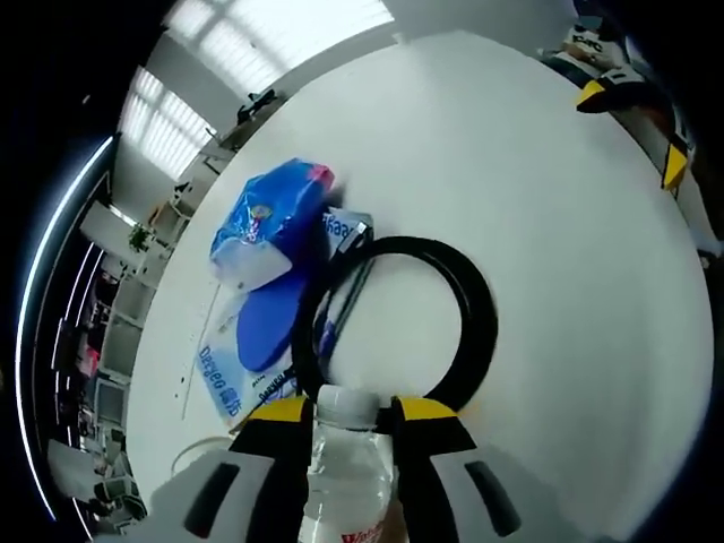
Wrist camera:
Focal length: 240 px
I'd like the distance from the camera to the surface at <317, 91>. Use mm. 767 millimetres
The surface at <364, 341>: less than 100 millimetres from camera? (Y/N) N
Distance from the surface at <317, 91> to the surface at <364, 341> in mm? 1088 millimetres
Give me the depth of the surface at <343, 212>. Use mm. 192 millimetres
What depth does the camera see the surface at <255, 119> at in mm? 1606 millimetres
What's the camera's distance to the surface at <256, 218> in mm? 190 millimetres
